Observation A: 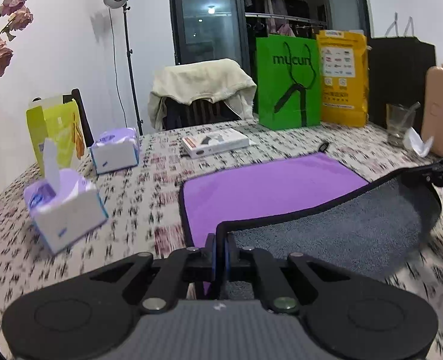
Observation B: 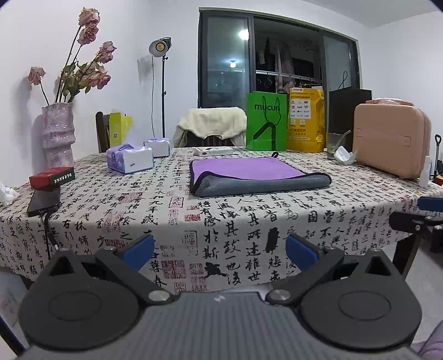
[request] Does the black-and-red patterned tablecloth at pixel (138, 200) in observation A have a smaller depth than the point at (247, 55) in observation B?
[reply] yes
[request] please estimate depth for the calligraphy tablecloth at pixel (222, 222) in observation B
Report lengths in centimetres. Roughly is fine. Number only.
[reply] 28
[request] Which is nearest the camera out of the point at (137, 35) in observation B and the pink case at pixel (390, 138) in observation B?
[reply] pink case at pixel (390, 138) in observation B
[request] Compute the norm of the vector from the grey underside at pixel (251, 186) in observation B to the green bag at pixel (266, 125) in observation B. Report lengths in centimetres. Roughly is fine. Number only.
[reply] 59
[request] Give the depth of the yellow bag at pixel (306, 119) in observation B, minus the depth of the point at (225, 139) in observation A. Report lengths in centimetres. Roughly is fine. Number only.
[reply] 39
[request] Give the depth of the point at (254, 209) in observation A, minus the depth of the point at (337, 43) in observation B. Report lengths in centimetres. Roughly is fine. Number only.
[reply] -186
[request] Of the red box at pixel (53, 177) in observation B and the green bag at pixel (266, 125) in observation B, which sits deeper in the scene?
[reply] green bag
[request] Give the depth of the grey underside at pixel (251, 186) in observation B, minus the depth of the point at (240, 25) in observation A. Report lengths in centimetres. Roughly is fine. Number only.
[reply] -135
